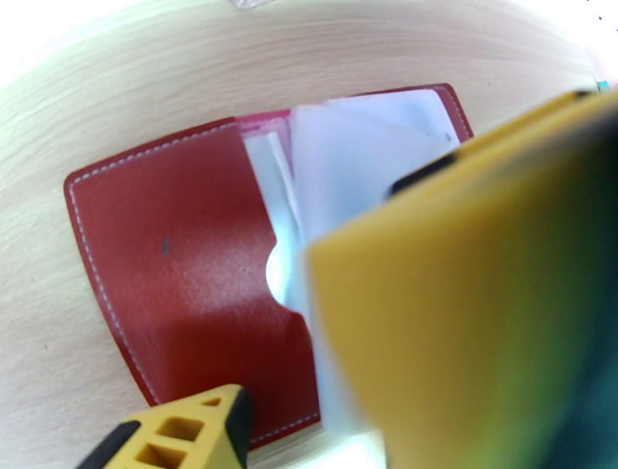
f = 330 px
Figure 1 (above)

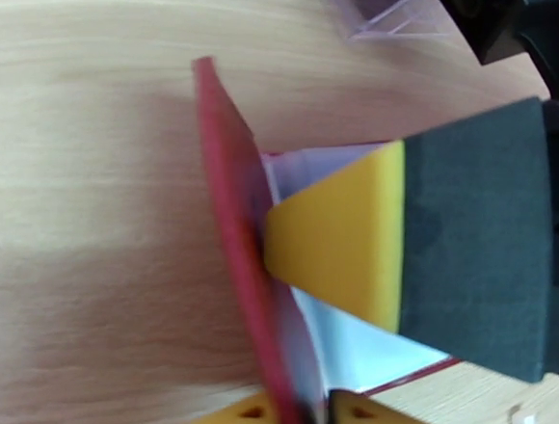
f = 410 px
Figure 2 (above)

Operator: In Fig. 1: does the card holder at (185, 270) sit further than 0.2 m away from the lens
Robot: No
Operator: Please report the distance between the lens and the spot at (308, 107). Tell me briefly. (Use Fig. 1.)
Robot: Looks like 0.107 m.
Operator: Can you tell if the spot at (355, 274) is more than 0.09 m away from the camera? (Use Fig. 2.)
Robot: No
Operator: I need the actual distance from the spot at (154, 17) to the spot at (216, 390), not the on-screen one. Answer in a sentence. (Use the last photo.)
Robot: It comes to 0.155 m.
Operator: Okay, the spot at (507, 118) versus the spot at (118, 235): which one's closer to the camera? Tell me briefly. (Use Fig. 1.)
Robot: The spot at (118, 235), by the look of it.
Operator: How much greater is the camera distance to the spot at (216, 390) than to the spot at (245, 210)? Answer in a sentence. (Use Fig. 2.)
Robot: The spot at (216, 390) is 0.042 m farther back.
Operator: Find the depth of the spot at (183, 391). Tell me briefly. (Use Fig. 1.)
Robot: 0.089 m.
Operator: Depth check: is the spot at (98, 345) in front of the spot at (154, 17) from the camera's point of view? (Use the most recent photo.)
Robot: Yes
